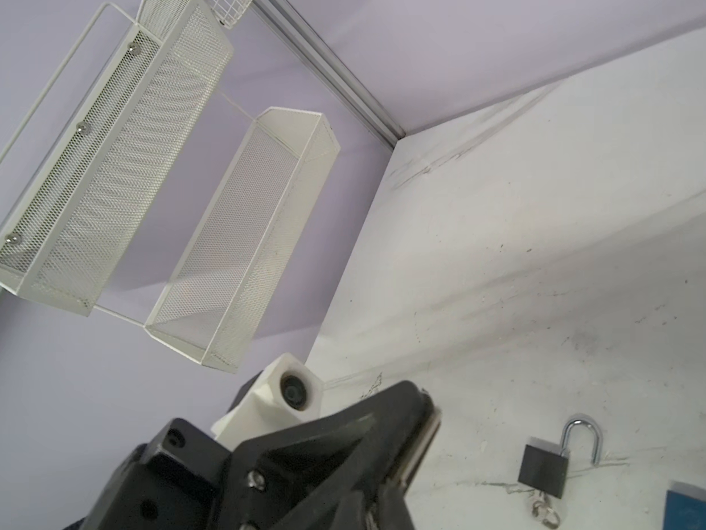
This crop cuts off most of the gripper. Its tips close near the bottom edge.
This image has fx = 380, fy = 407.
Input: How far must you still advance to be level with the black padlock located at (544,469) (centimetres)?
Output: Approximately 14 centimetres.
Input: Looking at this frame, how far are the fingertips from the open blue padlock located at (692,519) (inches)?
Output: Distance is 10 inches.
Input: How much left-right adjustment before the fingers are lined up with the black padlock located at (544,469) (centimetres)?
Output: Best guess: 14 centimetres right.
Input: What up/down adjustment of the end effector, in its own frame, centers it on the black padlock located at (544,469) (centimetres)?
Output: Move the gripper 16 centimetres down.
